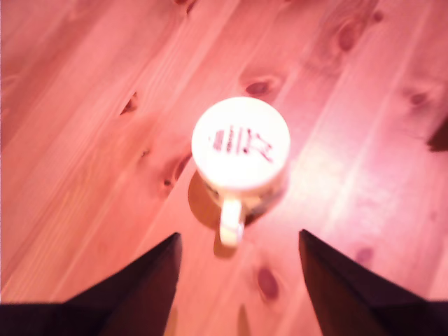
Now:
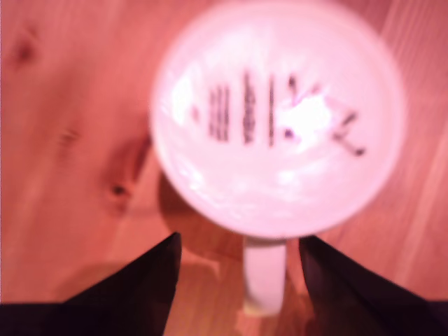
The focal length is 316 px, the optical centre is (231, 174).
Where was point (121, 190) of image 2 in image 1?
[168, 183]
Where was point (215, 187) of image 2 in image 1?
[213, 168]
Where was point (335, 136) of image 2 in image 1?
[262, 154]
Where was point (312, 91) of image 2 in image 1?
[256, 136]
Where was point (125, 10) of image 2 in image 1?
[185, 91]
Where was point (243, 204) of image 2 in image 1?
[222, 175]
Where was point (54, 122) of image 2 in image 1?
[139, 144]
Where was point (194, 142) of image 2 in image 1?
[207, 150]
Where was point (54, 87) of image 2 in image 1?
[142, 126]
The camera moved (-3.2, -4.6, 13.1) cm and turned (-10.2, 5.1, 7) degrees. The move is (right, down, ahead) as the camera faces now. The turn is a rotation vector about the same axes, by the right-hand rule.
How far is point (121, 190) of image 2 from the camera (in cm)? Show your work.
In image 1: (168, 183)
Lens distortion: small
Without the rotation = (168, 183) rotated by (10.2, -5.1, -7) degrees = (136, 136)
Parallax in y = 136 - 190 = -54 px
Pixels from centre = 136 - 174 = -38 px
Depth = (focal length * move down - pixels from centre * move ahead) / parallax = (316 * (-4.6) - (-38) * 13.1) / (-54) = (-1453.6 - (-497.8)) / (-54) = -955.8 / (-54) = 17.7 cm
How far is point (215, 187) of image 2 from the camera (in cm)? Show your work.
In image 1: (213, 168)
Lens distortion: small
Without the rotation = (213, 168) rotated by (10.2, -5.1, -7) degrees = (180, 115)
Parallax in y = 115 - 187 = -72 px
Pixels from centre = 115 - 174 = -59 px
Depth = (focal length * move down - pixels from centre * move ahead) / parallax = (316 * (-4.6) - (-59) * 13.1) / (-72) = (-1453.6 - (-772.9)) / (-72) = -680.7 / (-72) = 9.5 cm
